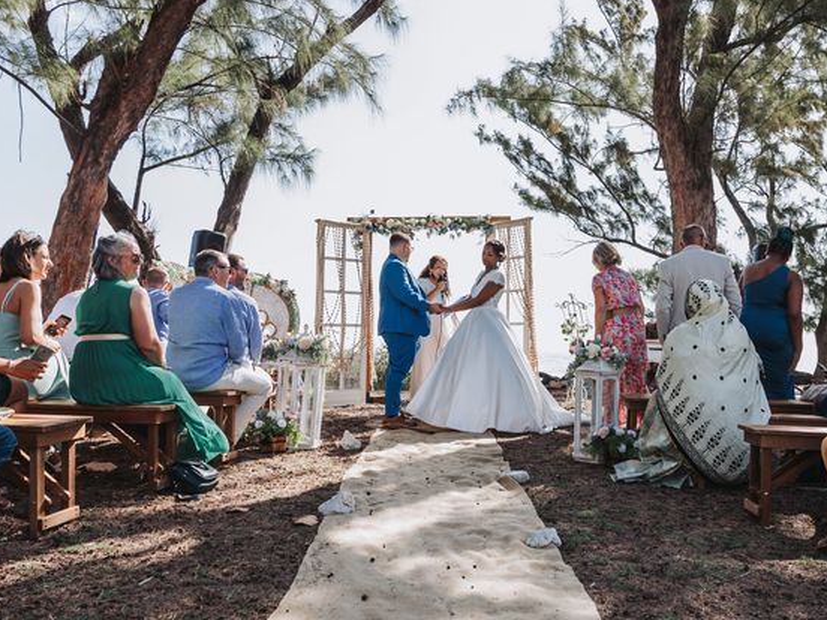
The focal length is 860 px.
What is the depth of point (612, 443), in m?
5.391
